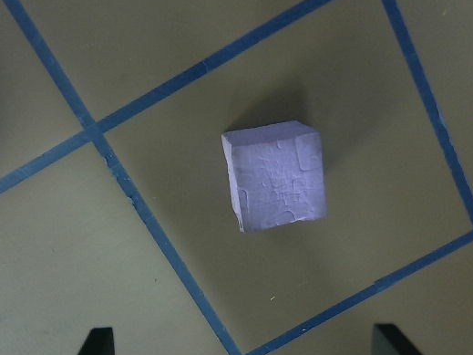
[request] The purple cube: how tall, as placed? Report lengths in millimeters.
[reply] The purple cube rises 62 millimeters from the tabletop.
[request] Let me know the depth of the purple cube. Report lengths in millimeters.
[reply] The z-distance from the camera to the purple cube is 274 millimeters.
